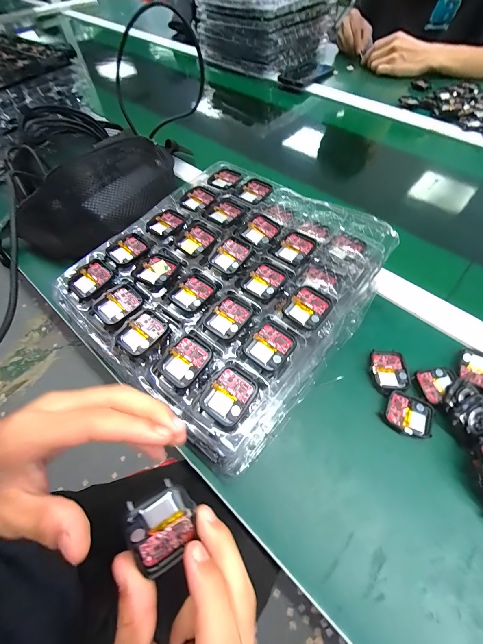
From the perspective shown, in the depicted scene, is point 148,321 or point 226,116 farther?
point 226,116

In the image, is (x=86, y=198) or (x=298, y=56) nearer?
(x=86, y=198)

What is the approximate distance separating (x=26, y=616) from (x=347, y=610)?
30.1cm

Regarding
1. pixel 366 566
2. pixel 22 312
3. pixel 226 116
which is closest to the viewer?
pixel 366 566

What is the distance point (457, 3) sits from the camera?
0.735 m

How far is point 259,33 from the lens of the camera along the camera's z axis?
667 mm

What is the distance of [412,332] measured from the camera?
1.090 ft

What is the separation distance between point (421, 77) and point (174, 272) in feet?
2.830

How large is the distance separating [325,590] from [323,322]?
0.217 meters

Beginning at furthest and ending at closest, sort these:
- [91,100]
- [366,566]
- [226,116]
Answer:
1. [226,116]
2. [91,100]
3. [366,566]

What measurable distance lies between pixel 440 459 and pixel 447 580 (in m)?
0.090

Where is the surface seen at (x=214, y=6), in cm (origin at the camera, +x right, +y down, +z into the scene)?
(-7.1, -81.9, 69.9)

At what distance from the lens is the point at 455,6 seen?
74.4 centimetres

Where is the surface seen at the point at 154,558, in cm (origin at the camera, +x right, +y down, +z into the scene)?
(-5.1, 13.9, 15.8)

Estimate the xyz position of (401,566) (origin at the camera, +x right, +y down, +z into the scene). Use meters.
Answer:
(0.132, 0.201, 0.221)

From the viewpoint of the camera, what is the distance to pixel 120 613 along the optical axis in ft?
0.473

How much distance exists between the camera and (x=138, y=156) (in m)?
0.409

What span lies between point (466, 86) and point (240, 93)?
0.565 metres

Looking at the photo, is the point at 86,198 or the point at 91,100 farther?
the point at 91,100

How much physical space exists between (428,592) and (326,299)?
249 millimetres

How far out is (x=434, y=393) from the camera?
27.9 cm

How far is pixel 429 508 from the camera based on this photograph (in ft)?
0.789

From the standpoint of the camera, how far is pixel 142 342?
0.248 metres
